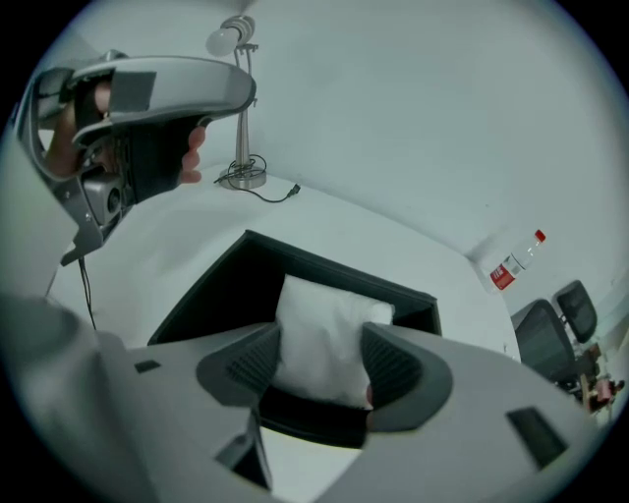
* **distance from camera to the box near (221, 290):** 118 millimeters.
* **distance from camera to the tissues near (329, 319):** 98 millimeters.
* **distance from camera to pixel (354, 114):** 306 millimeters.
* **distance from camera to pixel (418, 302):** 114 millimeters.
